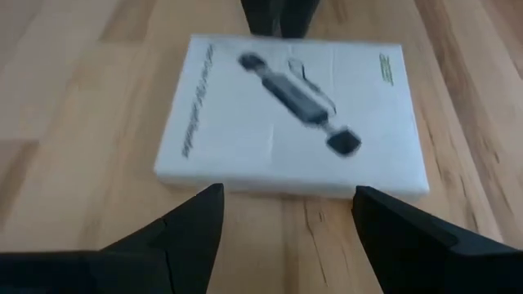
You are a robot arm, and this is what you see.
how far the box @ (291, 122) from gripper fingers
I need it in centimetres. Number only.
3

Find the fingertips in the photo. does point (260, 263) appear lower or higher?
lower

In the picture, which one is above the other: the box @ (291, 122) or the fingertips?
the box @ (291, 122)

